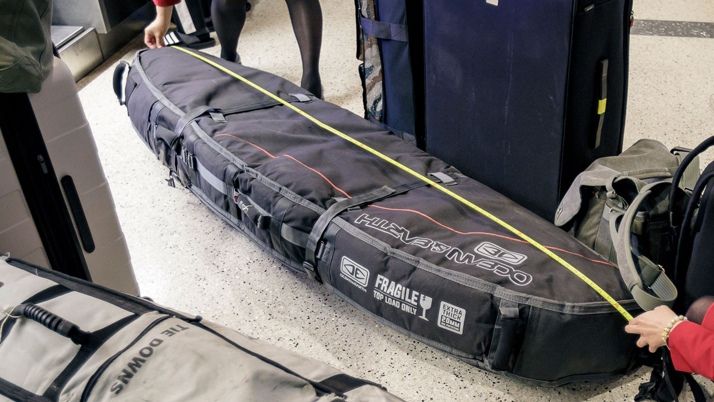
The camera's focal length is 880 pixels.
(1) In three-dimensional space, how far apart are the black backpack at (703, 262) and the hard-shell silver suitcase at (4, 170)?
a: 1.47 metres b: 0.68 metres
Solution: a
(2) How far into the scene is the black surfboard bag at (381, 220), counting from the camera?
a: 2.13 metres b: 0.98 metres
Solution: a
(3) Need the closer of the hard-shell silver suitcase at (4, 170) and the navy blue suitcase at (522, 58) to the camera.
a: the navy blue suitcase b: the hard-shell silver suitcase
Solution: b
